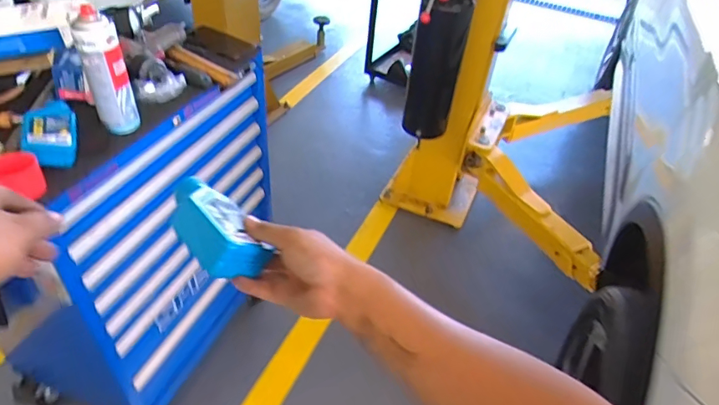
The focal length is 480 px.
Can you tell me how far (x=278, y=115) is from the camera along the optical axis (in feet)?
8.348

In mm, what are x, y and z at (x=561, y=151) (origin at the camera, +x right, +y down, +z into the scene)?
(920, -231, 2155)

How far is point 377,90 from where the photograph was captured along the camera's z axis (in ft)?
9.297

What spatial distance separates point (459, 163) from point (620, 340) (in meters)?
1.097

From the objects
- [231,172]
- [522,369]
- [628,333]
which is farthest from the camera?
[231,172]

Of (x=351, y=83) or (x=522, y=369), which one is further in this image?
(x=351, y=83)

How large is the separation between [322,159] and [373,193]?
313 mm

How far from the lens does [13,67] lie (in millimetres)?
830

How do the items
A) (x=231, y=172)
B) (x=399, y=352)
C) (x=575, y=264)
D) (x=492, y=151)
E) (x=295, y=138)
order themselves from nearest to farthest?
(x=399, y=352)
(x=231, y=172)
(x=575, y=264)
(x=492, y=151)
(x=295, y=138)

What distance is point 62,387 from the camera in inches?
52.07

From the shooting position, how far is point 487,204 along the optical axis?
79.43 inches

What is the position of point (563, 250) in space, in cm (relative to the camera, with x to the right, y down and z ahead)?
(69.3, 16.2, 160.7)

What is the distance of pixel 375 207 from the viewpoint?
214.9 centimetres

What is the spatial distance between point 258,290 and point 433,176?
1667mm

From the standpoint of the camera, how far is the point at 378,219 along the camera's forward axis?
215.0cm

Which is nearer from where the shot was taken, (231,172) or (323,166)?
(231,172)

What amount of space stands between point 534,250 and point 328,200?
2.941 ft

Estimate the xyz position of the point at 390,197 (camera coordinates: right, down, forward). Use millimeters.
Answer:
(141, -21, 2124)

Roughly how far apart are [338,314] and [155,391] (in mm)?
967

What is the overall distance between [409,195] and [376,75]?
961 mm

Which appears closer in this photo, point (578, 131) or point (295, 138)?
point (578, 131)

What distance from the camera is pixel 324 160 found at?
227.9 centimetres

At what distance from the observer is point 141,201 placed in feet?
2.995
